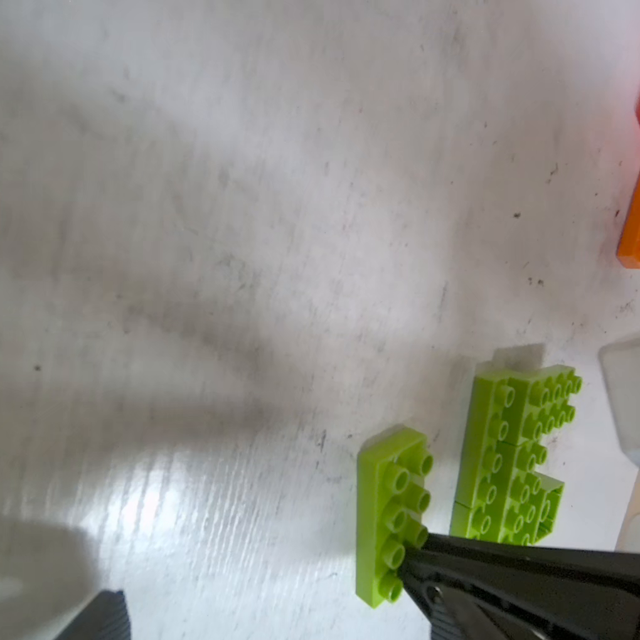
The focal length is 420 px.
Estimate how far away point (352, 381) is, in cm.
14.5
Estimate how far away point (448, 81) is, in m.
0.143
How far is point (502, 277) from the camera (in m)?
0.198
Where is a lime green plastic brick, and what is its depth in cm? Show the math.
Location: (394, 461)
Opposite edges: (393, 601), (395, 432)
Size in the image = √((395 − 393)² + (601 − 432)²) = 169 px
Real size ≈ 6.3 cm
Distance = focal length × real size / size in the image = 420 × 6.3 / 169 = 15.7 cm
